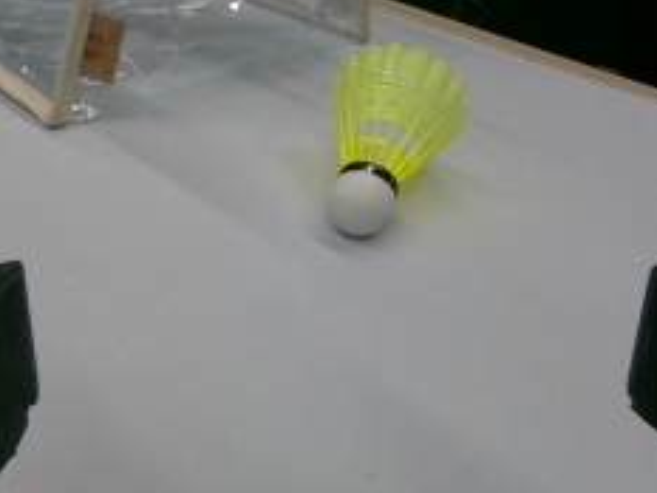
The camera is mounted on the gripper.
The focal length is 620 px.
Prompt: Looking at this photo, what's the depth of point (202, 236)?
1: 20.1 in
2: 9.7 in
Response: 2: 9.7 in

Prompt: Which one is more distant from the lens: point (15, 273) or point (312, 145)?
1: point (15, 273)
2: point (312, 145)
Response: 2: point (312, 145)

Prompt: Given point (652, 205) and point (225, 440), return the one farther from the camera.
1: point (225, 440)
2: point (652, 205)
Response: 2: point (652, 205)

Prompt: Camera-to-point (559, 15) range?
1: 66.8 in
2: 289.6 in
3: 108.9 in
4: 177.6 in
Response: 1: 66.8 in

Prompt: What depth would a depth sensor at the camera report for point (468, 157)?
1: 13.0 in
2: 6.0 in
Response: 1: 13.0 in

Prompt: Calculate the distance from point (202, 236) to point (468, 157).
1: 6.1 in
2: 4.3 in
Response: 1: 6.1 in

